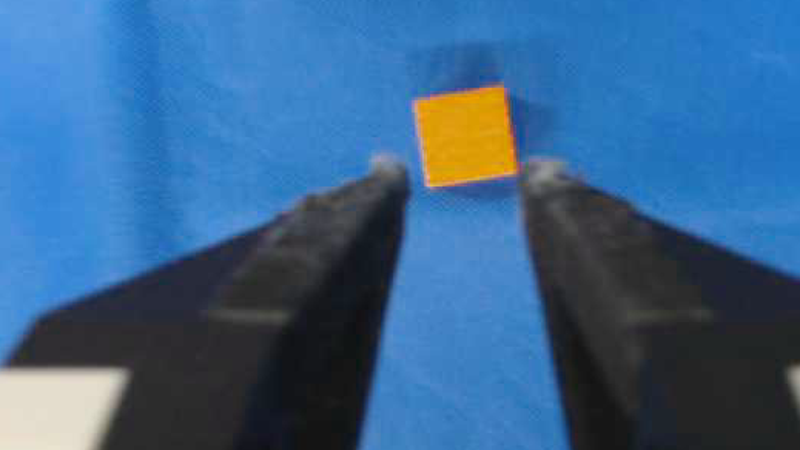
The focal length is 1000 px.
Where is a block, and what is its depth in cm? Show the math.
Pixel: (464, 125)
Endpoints: (419, 144), (510, 129)
Span in pixels = sqrt((510 - 419)^2 + (144 - 129)^2) = 92 px
True span ≈ 2.6 cm
Distance = focal length * true span / span in pixels = 1000 * 2.6 / 92 = 28.3 cm
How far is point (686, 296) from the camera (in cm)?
9.7
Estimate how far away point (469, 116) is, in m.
0.277
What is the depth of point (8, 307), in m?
0.303
